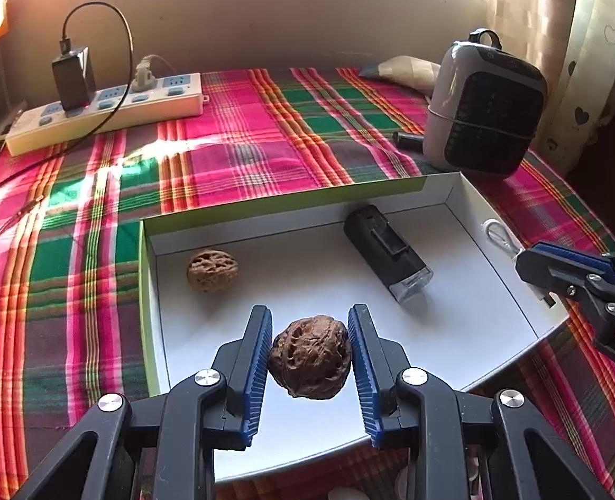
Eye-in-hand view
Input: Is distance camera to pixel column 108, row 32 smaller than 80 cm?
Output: Yep.
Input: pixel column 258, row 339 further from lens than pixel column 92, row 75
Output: Nope.
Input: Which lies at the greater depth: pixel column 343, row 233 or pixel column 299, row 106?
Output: Pixel column 299, row 106.
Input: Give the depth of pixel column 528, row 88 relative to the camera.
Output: 21.7 cm.
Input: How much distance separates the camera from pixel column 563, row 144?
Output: 67.5 cm.
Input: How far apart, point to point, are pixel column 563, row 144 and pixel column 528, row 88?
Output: 71.3 cm.
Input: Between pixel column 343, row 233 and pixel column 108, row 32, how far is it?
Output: 47.9 cm.
